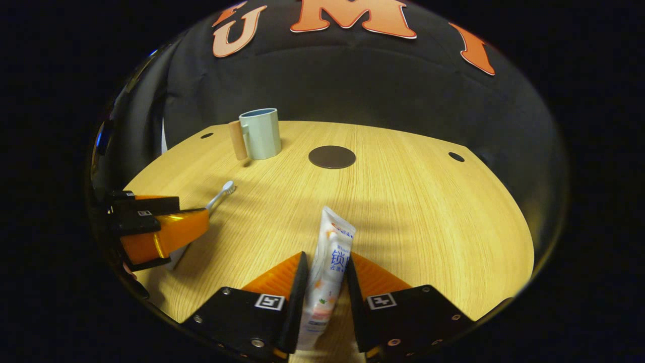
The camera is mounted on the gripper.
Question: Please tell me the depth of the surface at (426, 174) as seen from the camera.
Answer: 26.4 cm, roughly.

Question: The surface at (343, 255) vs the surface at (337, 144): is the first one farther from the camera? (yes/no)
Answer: No.

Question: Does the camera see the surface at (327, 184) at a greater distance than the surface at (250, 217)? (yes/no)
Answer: Yes.

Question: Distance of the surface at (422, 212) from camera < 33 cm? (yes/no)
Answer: Yes.

